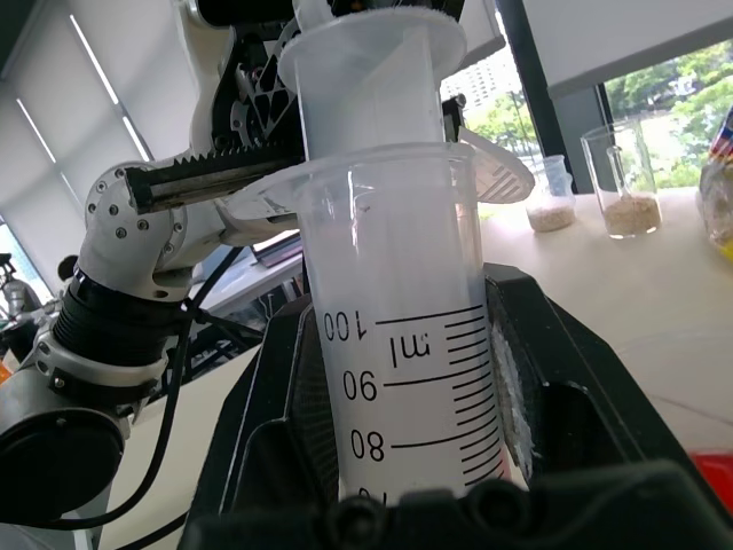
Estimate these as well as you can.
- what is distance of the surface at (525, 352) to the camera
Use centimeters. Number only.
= 6.4
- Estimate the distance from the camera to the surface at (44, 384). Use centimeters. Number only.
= 23.2
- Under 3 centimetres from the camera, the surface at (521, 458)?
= no
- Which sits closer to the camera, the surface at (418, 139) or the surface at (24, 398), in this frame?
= surface at (418, 139)
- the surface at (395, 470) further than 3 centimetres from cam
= yes
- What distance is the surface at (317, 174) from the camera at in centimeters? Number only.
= 7.9
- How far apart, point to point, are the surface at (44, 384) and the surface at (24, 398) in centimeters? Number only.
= 1.0
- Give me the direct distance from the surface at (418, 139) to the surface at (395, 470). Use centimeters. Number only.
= 5.8
